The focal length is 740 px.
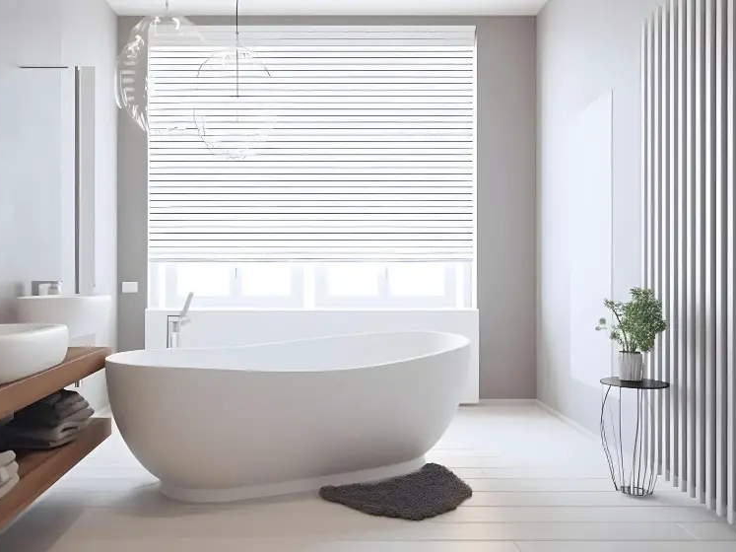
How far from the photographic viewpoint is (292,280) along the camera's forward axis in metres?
5.58

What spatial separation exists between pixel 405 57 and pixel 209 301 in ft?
7.66

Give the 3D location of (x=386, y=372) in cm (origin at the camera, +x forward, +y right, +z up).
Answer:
(329, 8, -42)

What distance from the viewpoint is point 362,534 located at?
9.27 feet

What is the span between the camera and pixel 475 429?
4777 millimetres

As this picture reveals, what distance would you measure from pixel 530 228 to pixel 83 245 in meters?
3.17

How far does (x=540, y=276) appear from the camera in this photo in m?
5.48

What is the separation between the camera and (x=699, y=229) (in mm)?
3046

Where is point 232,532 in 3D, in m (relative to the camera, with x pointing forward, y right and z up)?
(2.81, -0.52, -0.98)

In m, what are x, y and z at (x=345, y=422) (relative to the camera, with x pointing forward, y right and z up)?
(3.22, -0.10, -0.63)

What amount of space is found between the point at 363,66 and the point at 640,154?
2390 mm

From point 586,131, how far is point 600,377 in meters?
1.47

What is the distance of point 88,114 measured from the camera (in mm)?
4190

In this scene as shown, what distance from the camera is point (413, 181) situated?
5557mm

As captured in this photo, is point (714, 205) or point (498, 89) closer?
point (714, 205)

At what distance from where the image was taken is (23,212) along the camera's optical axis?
11.4 ft

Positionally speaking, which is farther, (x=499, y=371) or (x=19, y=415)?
(x=499, y=371)

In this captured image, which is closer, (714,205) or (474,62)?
(714,205)

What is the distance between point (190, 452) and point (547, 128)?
353 centimetres

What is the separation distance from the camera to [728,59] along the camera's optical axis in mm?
2794

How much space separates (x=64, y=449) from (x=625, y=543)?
2.14 m
